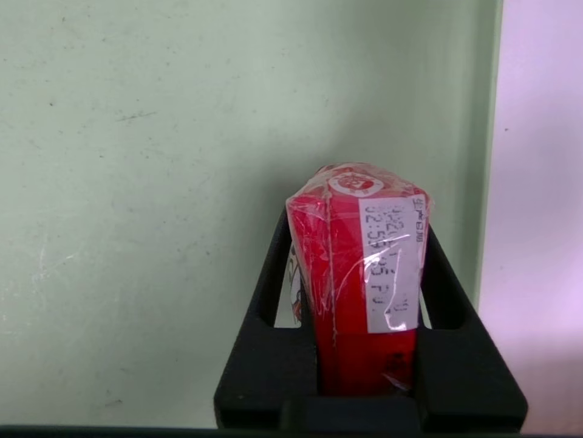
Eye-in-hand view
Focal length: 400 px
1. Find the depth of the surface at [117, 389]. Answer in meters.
0.159 meters.
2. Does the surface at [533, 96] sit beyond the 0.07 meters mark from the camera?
Yep.
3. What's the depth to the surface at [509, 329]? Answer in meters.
0.195 meters.
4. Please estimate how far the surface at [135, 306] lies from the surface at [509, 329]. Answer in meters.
0.178 meters.
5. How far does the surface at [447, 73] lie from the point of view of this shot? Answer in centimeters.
17.0 centimeters.
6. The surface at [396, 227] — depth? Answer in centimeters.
7.4 centimeters.
